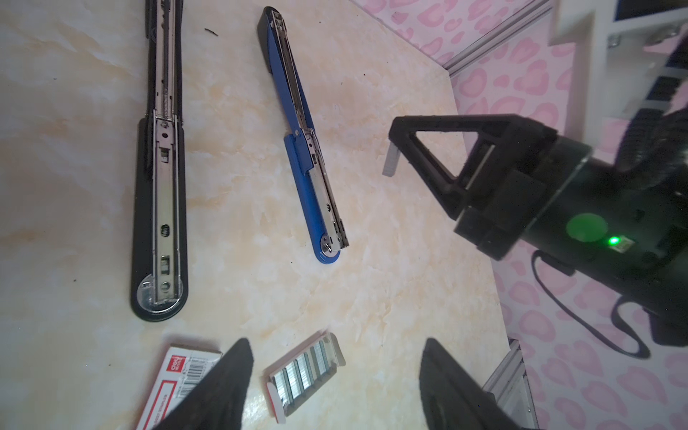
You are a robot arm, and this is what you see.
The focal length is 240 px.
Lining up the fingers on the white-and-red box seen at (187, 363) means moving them 11.1 cm to the left and 8.9 cm down.
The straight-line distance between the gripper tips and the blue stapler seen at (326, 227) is 18.8 cm.
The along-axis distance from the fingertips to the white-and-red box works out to 5.6 cm.
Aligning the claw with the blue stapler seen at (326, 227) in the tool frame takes 0.8 cm to the left and 5.0 cm down.
